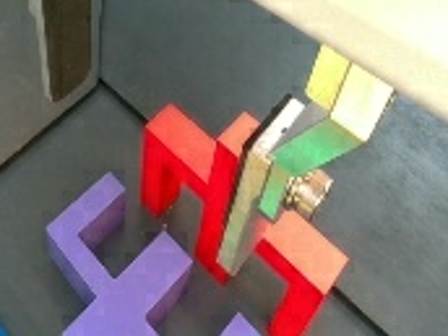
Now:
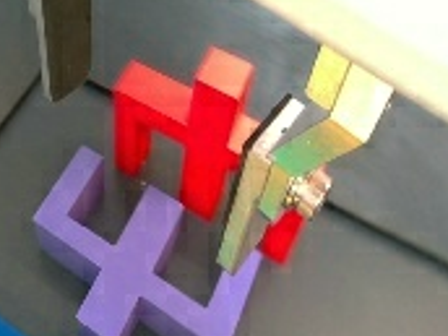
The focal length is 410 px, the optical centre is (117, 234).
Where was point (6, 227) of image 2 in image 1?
[25, 228]
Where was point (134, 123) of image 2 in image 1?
[159, 164]
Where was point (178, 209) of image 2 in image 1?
[186, 263]
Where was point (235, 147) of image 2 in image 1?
hidden
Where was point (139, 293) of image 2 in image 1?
[127, 333]
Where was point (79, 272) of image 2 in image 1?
[81, 294]
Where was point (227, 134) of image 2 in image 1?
hidden
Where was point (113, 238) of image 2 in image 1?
[116, 272]
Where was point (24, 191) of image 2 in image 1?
[50, 199]
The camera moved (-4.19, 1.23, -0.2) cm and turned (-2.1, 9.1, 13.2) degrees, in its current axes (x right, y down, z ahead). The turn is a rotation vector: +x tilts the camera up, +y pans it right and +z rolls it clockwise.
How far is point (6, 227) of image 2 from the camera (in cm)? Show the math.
Same point in image 1: (25, 228)
Lens distortion: small
Without the rotation = (25, 228) rotated by (2.1, -9.1, -13.2) degrees = (-47, 242)
Shift in x = -47 − 6 = -53 px
Pixels from centre = -47 − 117 = -164 px
Depth = (focal length × move right − pixels from centre × move ahead) ÷ shift = (410 × (-4.19) − (-164) × (-0.2)) ÷ (-53) = (-1717.9 − 32.8) ÷ (-53) = -1750.7 ÷ (-53) = 33.0 cm
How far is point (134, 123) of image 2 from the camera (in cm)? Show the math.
Same point in image 1: (159, 164)
Lens distortion: small, but non-square pixels can throw off triangulation
Depth by eye ≈ 32.4 cm
